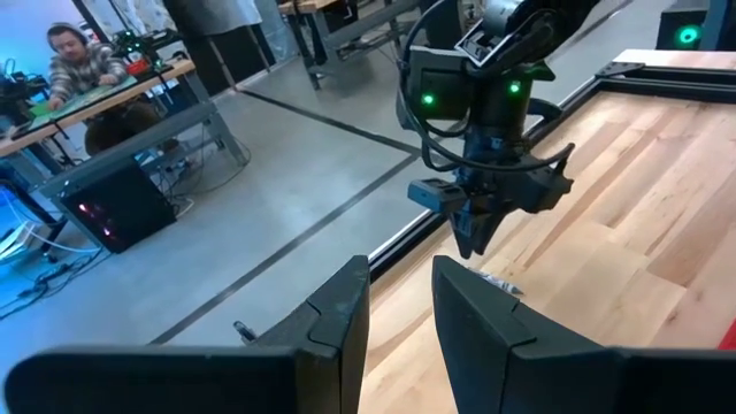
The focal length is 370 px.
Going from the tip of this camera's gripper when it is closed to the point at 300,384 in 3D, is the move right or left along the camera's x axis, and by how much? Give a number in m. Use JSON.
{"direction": "left", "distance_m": 0.017}

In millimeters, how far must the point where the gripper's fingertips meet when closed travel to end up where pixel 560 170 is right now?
320

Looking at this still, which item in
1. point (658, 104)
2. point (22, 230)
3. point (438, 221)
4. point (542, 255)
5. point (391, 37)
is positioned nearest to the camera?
point (542, 255)

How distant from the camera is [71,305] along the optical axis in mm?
2278

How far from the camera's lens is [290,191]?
2595mm

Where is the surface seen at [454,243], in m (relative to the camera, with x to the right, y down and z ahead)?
(0.117, 0.046, 0.517)

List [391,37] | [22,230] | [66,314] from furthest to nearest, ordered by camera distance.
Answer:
1. [391,37]
2. [22,230]
3. [66,314]

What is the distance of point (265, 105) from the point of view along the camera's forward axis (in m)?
4.28

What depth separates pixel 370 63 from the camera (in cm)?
429.5

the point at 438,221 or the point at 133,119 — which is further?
the point at 133,119

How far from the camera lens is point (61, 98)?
2.47m

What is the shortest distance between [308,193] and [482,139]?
2.18m

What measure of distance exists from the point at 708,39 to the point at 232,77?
4949 millimetres

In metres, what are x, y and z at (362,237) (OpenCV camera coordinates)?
(-0.041, 0.144, 1.977)

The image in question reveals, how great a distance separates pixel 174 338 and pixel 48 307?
3.944 feet

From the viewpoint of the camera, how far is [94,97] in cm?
236.2

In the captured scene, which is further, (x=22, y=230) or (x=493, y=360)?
(x=22, y=230)

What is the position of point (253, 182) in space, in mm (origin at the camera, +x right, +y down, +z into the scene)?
(-896, -214, 2856)

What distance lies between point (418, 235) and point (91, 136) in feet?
10.01

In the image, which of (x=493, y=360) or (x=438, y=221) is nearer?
(x=493, y=360)

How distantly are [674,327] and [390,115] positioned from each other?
287.1 centimetres

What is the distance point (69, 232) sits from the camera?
299.7cm

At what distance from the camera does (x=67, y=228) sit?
10.119 ft

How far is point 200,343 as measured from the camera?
1.72 metres

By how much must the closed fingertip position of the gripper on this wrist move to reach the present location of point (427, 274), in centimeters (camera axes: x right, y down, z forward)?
(6.4, 6.5, 38.0)

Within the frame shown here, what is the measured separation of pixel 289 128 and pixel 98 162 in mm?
1564

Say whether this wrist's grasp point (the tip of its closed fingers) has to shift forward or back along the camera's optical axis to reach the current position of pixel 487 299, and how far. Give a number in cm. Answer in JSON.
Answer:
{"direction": "back", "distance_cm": 3.4}
